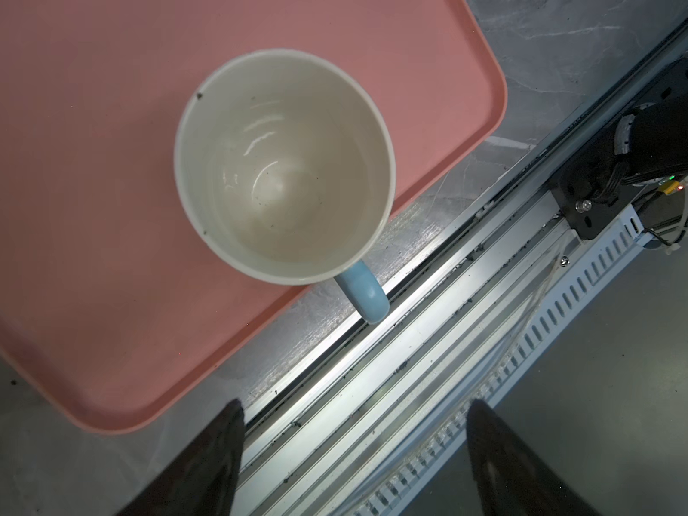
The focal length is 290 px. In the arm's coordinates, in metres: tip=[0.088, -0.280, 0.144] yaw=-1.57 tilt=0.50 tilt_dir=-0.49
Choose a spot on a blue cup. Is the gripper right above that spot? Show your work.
Blue cup: at (282, 165)
Spot straight below the gripper: (311, 319)
Error right in the picture ≈ -0.020 m
Error up in the picture ≈ 0.104 m
Picture right, in the arm's axes = (cos(yaw), sin(yaw)) = (cos(-1.57), sin(-1.57)) = (0.001, -1.000)
Picture up, in the arm's axes = (-sin(yaw), cos(yaw)) = (1.000, 0.001)
Move = error right · picture right + error up · picture up = -0.020 · (0.001, -1.000) + 0.104 · (1.000, 0.001) = (0.104, 0.020) m
Goal = tip + move = (0.088, -0.280) + (0.104, 0.020) = (0.192, -0.260) m
Distance to move = √(0.104² + 0.020²) = 0.106 m
Lined up (within 0.02 m)? 0.106 ≥ 0.02, so no
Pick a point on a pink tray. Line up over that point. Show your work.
Pink tray: at (66, 223)
Spot straight below the gripper: (311, 319)
Error right in the picture ≈ -0.151 m
Error up in the picture ≈ 0.067 m
Picture right, in the arm's axes = (cos(yaw), sin(yaw)) = (cos(-1.57), sin(-1.57)) = (0.001, -1.000)
Picture up, in the arm's axes = (-sin(yaw), cos(yaw)) = (1.000, 0.001)
Move = error right · picture right + error up · picture up = -0.151 · (0.001, -1.000) + 0.067 · (1.000, 0.001) = (0.067, 0.151) m
Goal = tip + move = (0.088, -0.280) + (0.067, 0.151) = (0.155, -0.129) m
Distance to move = √(0.067² + 0.151²) = 0.165 m
Already lined up (within 0.02 m)? 0.165 ≥ 0.02, so no
